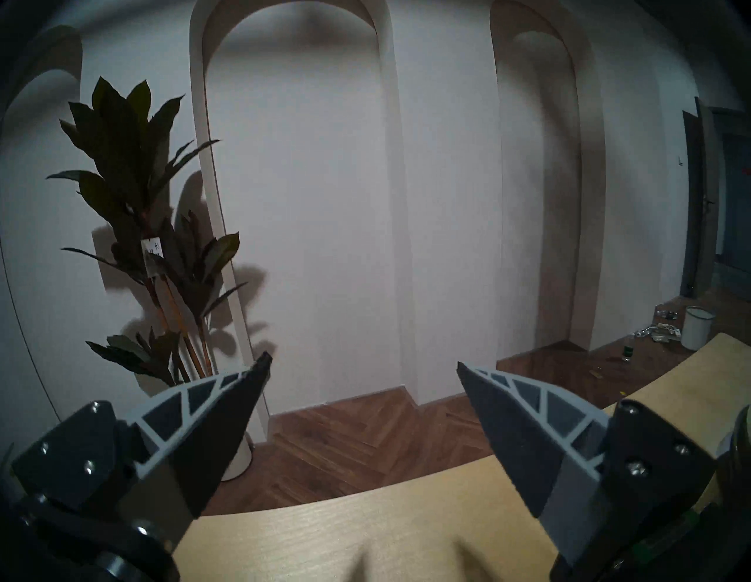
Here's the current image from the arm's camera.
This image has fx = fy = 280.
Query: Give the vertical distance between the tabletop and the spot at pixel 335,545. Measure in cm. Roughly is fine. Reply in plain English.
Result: It's 0 centimeters up.
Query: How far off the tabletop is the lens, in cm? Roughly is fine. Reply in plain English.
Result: The camera is at 32 centimeters.
